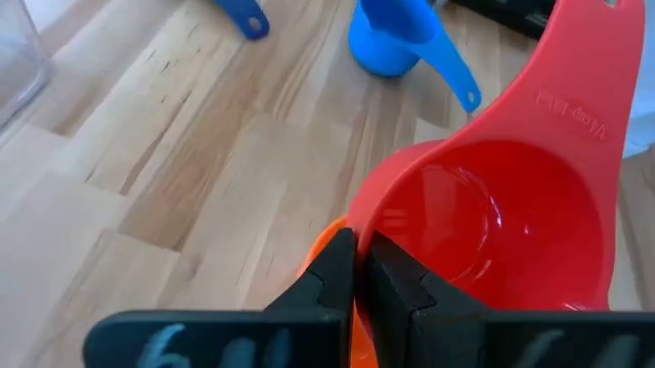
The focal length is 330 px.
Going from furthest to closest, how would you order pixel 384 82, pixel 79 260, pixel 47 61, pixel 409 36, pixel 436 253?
pixel 384 82 → pixel 409 36 → pixel 47 61 → pixel 79 260 → pixel 436 253

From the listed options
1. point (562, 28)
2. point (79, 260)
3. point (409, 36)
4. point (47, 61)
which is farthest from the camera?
point (409, 36)

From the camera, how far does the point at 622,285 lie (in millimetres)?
279

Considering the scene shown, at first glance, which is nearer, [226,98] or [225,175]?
[225,175]

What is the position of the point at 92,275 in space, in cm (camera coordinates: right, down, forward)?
(-12.8, 4.8, 17.7)

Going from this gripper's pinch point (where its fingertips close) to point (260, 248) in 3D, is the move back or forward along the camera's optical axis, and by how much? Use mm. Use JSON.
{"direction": "forward", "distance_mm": 99}

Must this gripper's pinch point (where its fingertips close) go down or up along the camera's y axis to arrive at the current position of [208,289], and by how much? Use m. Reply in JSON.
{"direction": "down", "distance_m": 0.040}

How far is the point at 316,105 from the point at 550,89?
0.190 m

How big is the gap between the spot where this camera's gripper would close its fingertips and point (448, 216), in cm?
4.3

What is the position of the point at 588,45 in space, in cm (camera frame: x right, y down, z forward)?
(8.3, -4.5, 10.5)

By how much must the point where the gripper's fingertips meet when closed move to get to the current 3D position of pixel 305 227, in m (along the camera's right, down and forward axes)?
(-0.027, 0.008, 0.114)

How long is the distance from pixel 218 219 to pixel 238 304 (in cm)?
5.4

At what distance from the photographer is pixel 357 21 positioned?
0.928ft

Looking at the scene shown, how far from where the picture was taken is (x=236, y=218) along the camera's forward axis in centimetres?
21.3

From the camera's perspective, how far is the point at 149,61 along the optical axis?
0.245 metres

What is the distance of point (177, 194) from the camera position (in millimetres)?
208

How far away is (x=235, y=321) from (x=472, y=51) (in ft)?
1.339

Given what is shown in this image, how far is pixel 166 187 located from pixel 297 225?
0.086m

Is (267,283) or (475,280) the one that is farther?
(267,283)

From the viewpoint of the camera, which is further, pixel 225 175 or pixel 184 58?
pixel 184 58

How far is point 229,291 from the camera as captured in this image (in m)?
0.193

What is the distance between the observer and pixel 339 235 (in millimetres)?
99

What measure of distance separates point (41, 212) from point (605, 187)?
0.264 meters

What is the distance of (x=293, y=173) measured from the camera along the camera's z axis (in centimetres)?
23.8

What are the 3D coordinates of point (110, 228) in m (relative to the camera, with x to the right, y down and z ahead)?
(-0.126, 0.024, 0.189)

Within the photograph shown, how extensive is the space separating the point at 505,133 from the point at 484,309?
0.205 feet

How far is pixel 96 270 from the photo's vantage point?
178 mm
